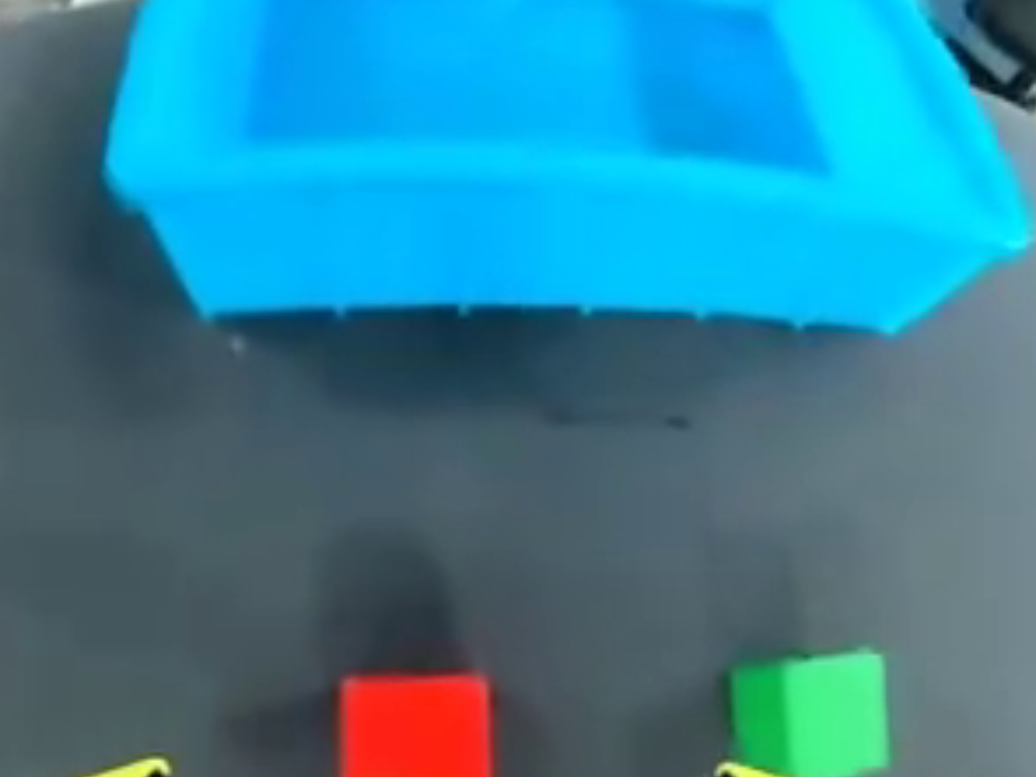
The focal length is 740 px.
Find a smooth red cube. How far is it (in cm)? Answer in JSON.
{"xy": [414, 729], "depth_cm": 14.6}
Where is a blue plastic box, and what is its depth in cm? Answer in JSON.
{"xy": [453, 64], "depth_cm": 22.0}
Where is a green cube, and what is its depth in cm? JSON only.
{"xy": [810, 715], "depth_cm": 15.2}
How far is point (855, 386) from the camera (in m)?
0.20
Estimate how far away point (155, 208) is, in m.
0.14
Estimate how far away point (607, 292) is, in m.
0.19
